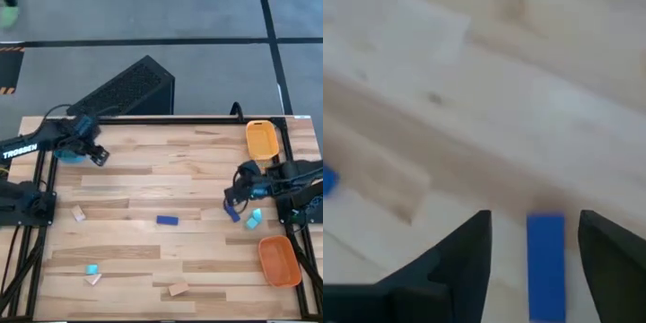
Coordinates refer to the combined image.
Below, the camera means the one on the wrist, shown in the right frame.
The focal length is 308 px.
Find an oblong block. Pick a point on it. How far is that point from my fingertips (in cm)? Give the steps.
Where the fingertips would meet: pixel (537, 226), depth ≈ 10.9 cm
Oblong block: pixel (546, 267), depth ≈ 20.8 cm
Ahead = object depth - fingertip depth = 20.8 - 10.9 = 9.9 cm
Right of the fingertips ≈ 1.6 cm
Down from the fingertips ≈ 4.5 cm
Distance = sqrt(ahead^2 + right^2 + down^2) = sqrt(9.9^2 + 1.6^2 + 4.5^2) = 11.0 cm
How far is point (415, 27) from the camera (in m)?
0.259
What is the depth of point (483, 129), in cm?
23.8
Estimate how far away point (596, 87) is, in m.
0.217
